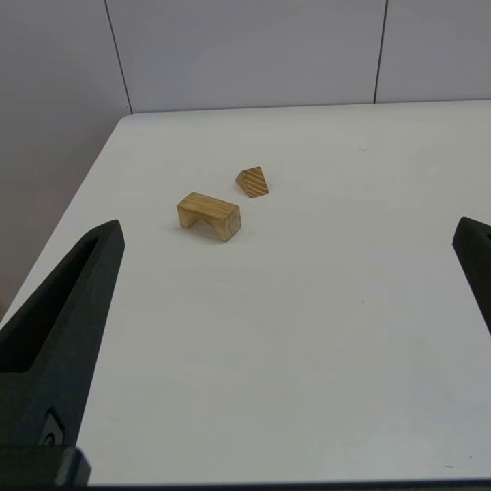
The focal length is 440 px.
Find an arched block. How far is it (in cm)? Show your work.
Position in the image: (209, 215)
Opposite edges: (177, 205), (241, 227)
Apparent span = √((241 − 177)² + (227 − 205)²) = 68 px
Actual span ≈ 7.1 cm
Distance from the camera = focal length × actual span ÷ apparent span = 440 × 7.1 ÷ 68 = 45.9 cm
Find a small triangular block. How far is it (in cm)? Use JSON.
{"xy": [252, 182], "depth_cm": 52.0}
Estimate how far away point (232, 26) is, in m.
0.631
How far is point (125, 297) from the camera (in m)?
0.405
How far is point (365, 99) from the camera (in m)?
0.706
